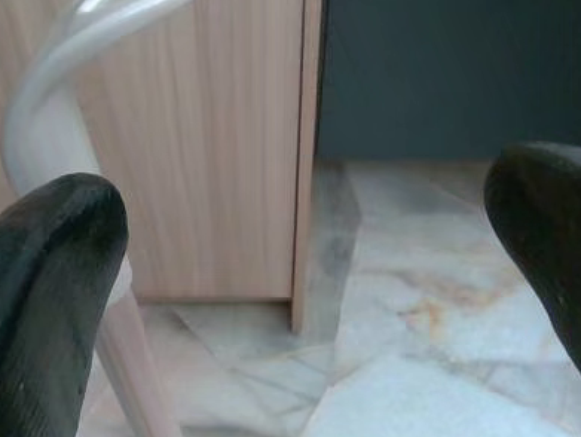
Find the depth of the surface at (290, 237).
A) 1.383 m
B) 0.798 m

B

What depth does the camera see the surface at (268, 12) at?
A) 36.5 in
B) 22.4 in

B

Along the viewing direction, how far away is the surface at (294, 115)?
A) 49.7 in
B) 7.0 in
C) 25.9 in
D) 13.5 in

C

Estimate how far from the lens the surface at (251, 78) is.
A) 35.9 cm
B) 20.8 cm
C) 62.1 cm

C

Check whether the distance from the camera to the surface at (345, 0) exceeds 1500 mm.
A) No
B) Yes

A

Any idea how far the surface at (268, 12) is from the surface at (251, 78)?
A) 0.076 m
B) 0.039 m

A

